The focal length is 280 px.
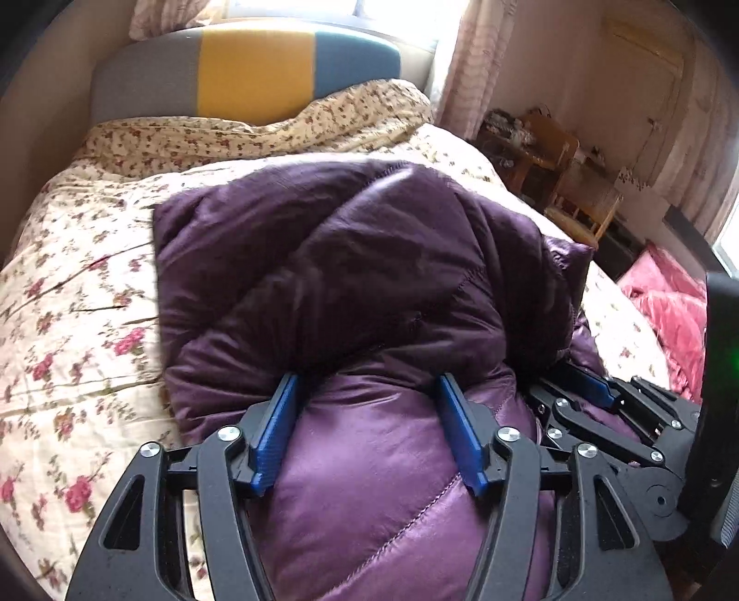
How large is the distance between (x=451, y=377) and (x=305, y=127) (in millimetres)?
899

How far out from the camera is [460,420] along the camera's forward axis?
8.6cm

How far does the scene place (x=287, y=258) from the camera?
11.6 cm

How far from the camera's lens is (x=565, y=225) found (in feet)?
3.851

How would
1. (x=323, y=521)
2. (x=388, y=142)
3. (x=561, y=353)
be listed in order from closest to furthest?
(x=323, y=521) < (x=561, y=353) < (x=388, y=142)

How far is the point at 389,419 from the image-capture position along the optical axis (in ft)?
0.321

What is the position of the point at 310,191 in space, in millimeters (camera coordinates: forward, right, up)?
(117, -26, 52)

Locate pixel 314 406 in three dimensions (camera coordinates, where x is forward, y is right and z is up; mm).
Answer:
(108, -22, -39)

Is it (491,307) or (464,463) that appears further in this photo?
(491,307)

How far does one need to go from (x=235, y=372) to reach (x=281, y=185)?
3.36 inches

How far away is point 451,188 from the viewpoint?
13.7 centimetres

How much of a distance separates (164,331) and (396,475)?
0.120 metres

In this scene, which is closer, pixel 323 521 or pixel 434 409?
pixel 323 521

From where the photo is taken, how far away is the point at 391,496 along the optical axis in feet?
0.242

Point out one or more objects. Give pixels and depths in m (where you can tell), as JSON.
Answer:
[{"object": "headboard", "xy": [250, 69]}, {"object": "floral bedspread", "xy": [69, 285]}, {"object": "cluttered desk", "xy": [521, 133], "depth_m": 1.327}]

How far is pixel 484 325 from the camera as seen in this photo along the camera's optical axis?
0.414 ft

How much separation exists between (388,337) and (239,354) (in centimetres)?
6.4

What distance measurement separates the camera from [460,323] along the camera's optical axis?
0.403ft
